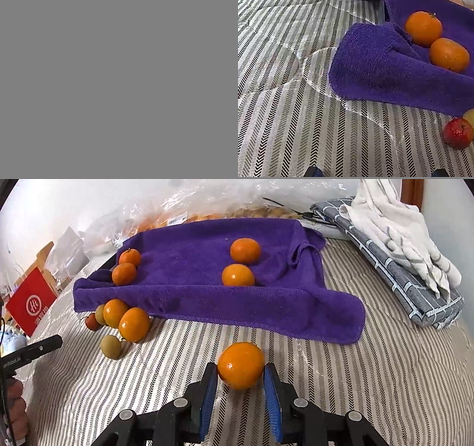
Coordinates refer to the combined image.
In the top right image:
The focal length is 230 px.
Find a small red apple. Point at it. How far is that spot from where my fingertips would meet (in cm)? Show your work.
Where the fingertips would meet: at (376, 174), depth: about 13.1 cm
Small red apple: at (458, 133), depth: about 15.9 cm
Ahead = object depth - fingertip depth = 15.9 - 13.1 = 2.8 cm
Right of the fingertips: about 5.9 cm
Down from the fingertips: about -2.2 cm
Total distance = sqrt(ahead^2 + right^2 + down^2) = sqrt(2.8^2 + 5.9^2 + (-2.2)^2) = 6.9 cm
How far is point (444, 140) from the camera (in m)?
0.172
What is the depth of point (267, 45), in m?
0.185
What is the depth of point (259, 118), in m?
0.135
